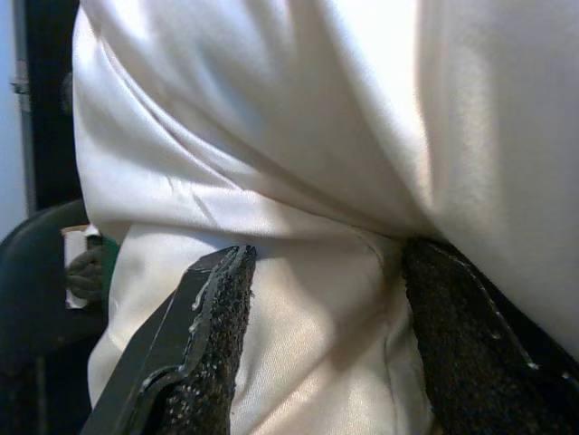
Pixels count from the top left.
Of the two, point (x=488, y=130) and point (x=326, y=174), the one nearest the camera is point (x=488, y=130).
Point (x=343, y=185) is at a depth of nine centimetres.
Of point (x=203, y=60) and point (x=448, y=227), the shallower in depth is point (x=448, y=227).
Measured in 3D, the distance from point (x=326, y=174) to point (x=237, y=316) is four centimetres.
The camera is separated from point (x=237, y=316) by nine centimetres.
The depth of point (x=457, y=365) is seven centimetres.
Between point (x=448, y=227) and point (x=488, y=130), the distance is two centimetres.
